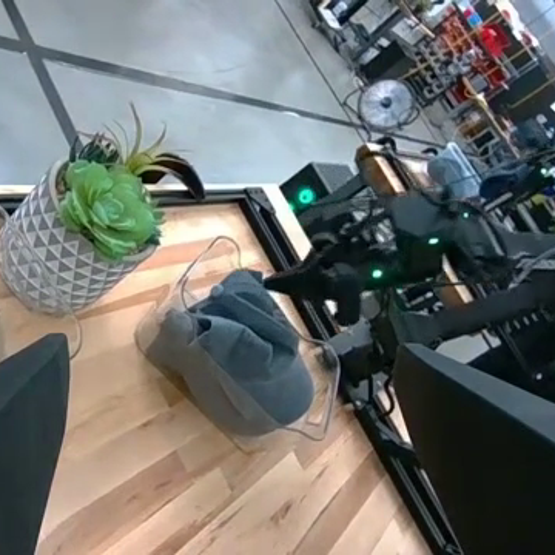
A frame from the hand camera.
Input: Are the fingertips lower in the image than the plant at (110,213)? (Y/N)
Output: Y.
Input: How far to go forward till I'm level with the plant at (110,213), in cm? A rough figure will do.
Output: 37cm more.
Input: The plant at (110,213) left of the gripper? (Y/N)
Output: Y
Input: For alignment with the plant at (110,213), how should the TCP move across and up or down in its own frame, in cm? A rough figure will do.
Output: Move the gripper 11cm left and 4cm down.
